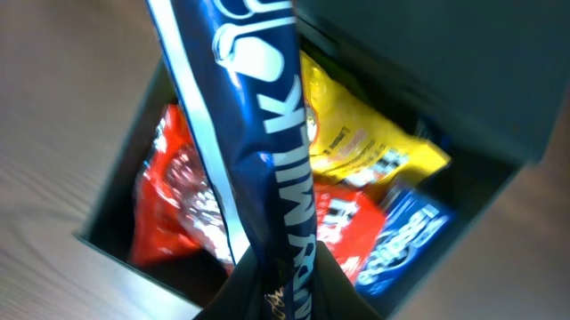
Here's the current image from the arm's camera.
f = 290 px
**Question:** If I'm looking through this camera, how far away is pixel (60,32)?
**Answer:** 23.2 centimetres.

**Question:** How far is pixel (448,118) to pixel (229,303)?
**Answer:** 15.0 centimetres.

**Question:** how far is it pixel (320,86) to pixel (60,32)
**Answer:** 22.2 centimetres.

**Question:** Give the depth of pixel (84,20) relative to the camera.
**Answer:** 22.8 centimetres.

**Question:** what is the distance from camera to pixel (73,212) minus the distance to pixel (378,196)
**Answer:** 8.6 centimetres.

**Question:** please estimate depth for pixel (448,118)
**Answer:** 15.7 centimetres.

